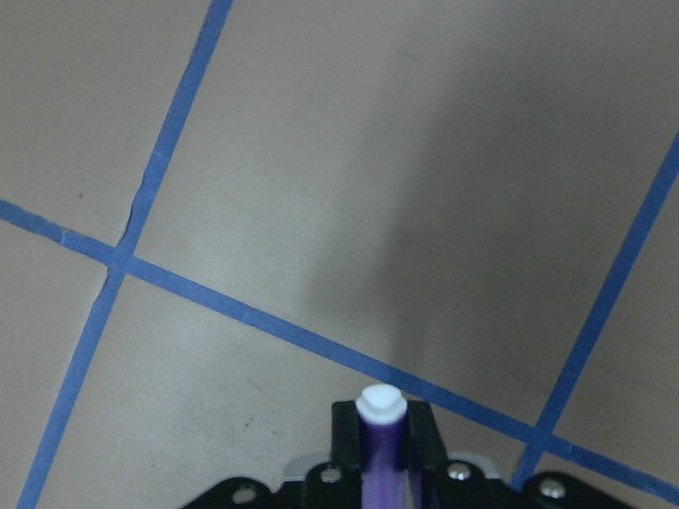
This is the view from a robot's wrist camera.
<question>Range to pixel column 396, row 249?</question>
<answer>approximately 259 mm</answer>
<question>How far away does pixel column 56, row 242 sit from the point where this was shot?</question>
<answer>approximately 262 mm</answer>
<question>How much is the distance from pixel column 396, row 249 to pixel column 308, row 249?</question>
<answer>approximately 47 mm</answer>
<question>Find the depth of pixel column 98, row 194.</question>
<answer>approximately 259 mm</answer>
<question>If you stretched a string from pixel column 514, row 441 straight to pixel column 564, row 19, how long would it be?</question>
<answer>approximately 222 mm</answer>
